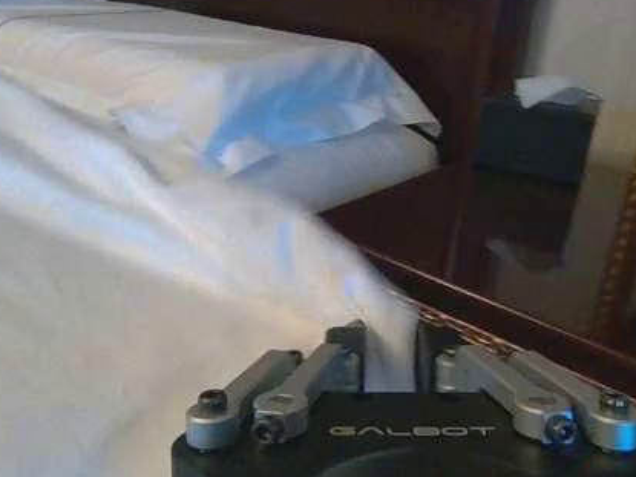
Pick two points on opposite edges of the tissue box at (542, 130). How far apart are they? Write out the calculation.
True span ≈ 11.6 cm
Endpoints: (481, 119), (588, 139)
Span in pixels = √((588 − 481)² + (139 − 119)²) = 109 px
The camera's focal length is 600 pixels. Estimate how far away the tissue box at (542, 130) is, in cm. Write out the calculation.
Depth = focal length × true span ÷ span in pixels = 600 × 11.6 ÷ 109 = 63.9 cm
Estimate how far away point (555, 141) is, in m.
0.642
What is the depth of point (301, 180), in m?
0.684
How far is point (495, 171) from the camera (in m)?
0.681
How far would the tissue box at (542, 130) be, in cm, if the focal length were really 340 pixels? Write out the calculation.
Depth = focal length × true span ÷ span in pixels = 340 × 11.6 ÷ 109 = 36.2 cm
